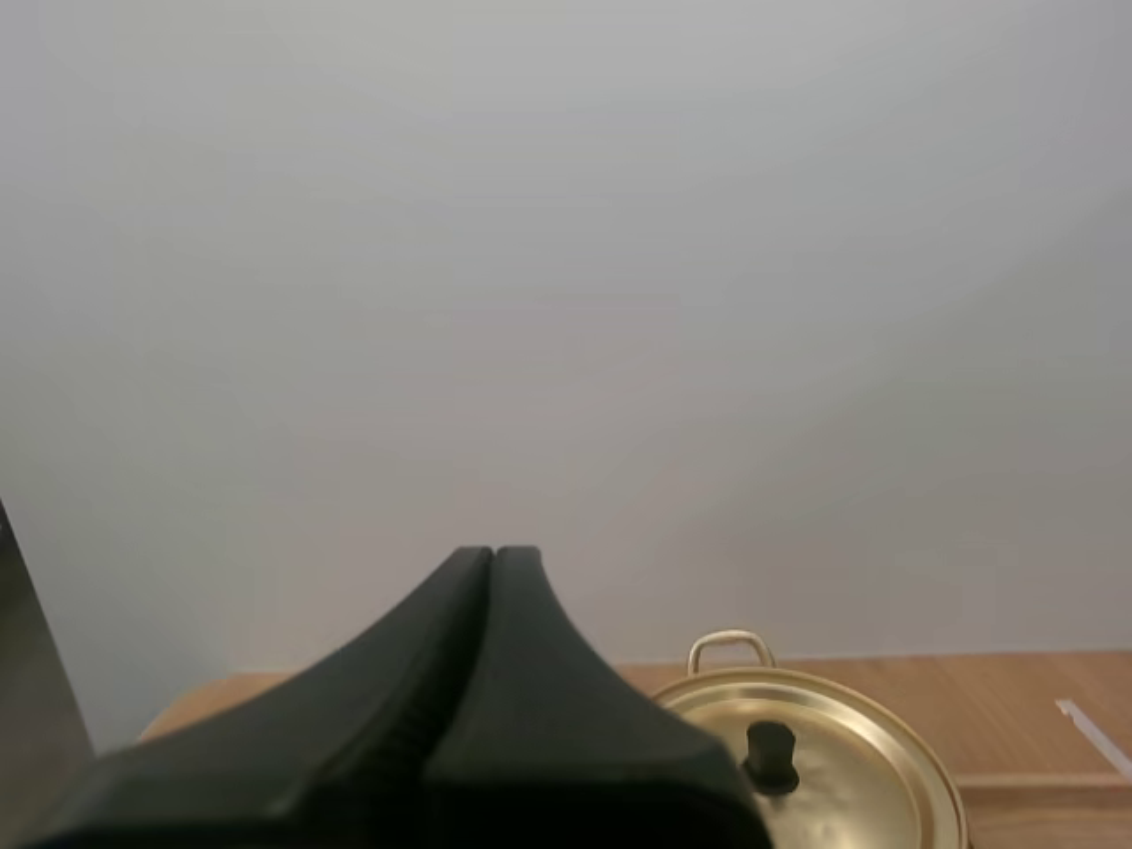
The width across the knob works out to 21 millimeters.
The distance from the lid located at (x=842, y=777) to the knob located at (x=768, y=764) is 43 millimeters.
